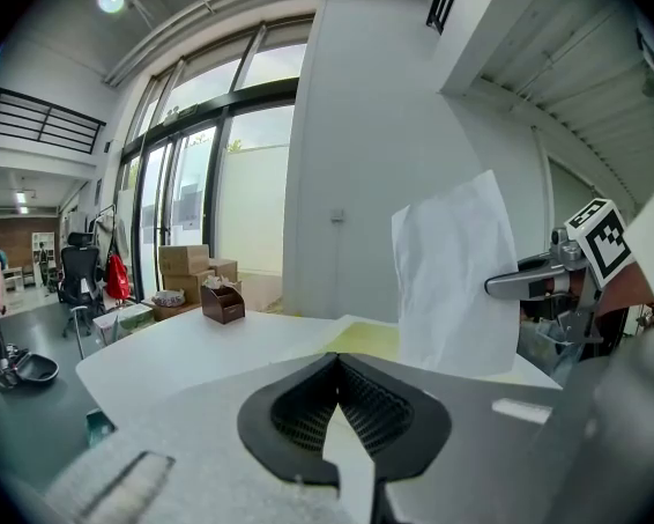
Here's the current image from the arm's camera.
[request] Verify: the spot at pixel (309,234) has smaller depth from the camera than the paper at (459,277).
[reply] no
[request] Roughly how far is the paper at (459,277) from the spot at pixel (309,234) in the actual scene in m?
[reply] 1.05
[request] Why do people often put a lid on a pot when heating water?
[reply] A lid keeps heat and steam in, so the water boils faster.
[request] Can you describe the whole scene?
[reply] This is a bright indoor workspace with high ceilings, white walls and tall glass doors. A white table stands in the middle, with a mechanical gripper holding up a white sheet on the right. Brown boxes, a black office chair and a red bag are off to the left.
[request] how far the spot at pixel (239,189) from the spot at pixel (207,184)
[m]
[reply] 0.41
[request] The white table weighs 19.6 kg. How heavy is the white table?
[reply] The white table weighs 19.6 kg.
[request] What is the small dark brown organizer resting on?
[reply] The white table
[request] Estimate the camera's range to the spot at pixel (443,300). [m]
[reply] 0.23
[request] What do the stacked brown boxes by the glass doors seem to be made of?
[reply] Cardboard
